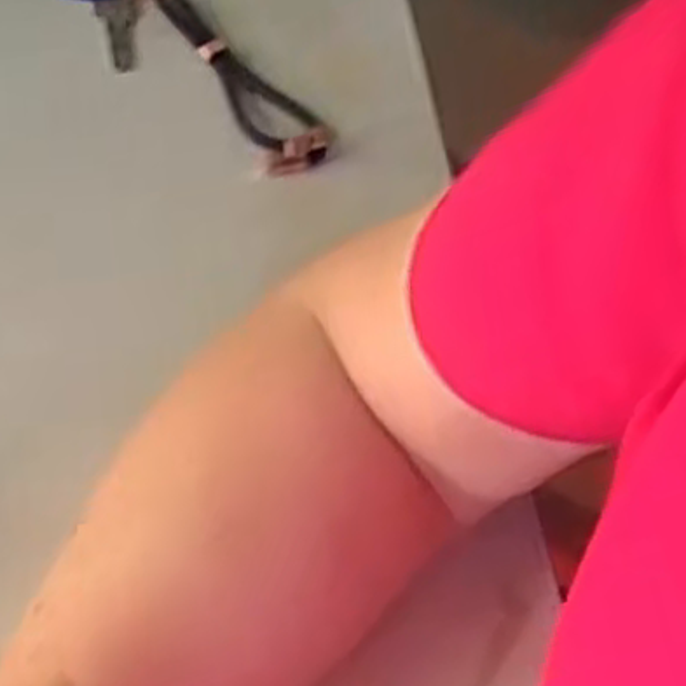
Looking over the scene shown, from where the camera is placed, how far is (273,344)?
0.405 m

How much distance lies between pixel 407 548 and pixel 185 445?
0.082 m

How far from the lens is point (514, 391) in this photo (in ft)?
1.171

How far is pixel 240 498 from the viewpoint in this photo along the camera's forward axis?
1.254ft

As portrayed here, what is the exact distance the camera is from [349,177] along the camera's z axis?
574mm

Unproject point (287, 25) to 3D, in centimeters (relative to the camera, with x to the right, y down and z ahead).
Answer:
(-2.9, -15.6, 64.0)

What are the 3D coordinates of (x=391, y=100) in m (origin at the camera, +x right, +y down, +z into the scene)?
(0.021, -0.111, 0.604)

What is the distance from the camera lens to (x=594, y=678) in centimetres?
30.5

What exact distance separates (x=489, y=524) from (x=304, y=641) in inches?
3.52

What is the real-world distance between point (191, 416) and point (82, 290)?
0.482ft

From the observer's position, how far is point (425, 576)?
43.5 centimetres

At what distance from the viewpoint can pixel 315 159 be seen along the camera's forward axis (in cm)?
57.5

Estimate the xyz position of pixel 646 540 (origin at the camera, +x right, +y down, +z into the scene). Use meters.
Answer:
(0.068, 0.045, 0.297)

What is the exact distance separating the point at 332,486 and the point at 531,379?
0.076 m

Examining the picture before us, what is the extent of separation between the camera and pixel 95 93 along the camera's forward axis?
0.586m

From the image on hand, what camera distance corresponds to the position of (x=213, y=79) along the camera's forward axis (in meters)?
0.603
